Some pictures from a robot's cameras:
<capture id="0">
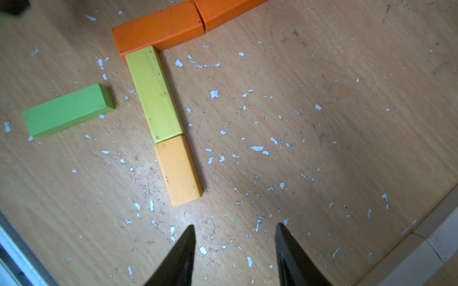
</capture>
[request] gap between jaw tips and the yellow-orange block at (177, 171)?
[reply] 8.2 cm
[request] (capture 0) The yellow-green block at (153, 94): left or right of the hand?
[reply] left
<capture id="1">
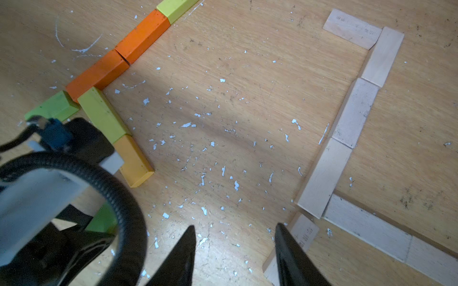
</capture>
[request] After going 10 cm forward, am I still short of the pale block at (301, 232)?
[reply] no
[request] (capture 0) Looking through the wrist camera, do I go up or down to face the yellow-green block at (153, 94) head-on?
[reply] up
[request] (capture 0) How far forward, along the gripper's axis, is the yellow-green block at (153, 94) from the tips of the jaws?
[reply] 9.9 cm
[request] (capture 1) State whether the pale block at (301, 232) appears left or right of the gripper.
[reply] right
